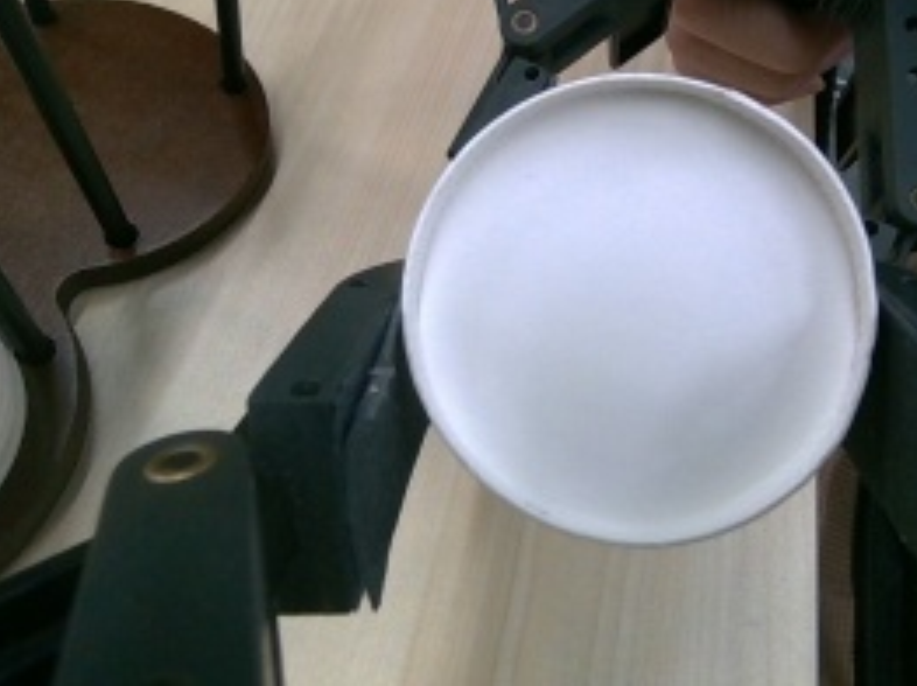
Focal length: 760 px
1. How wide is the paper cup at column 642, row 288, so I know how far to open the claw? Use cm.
About 4.9 cm across.
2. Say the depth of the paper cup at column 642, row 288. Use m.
It's 0.078 m away.
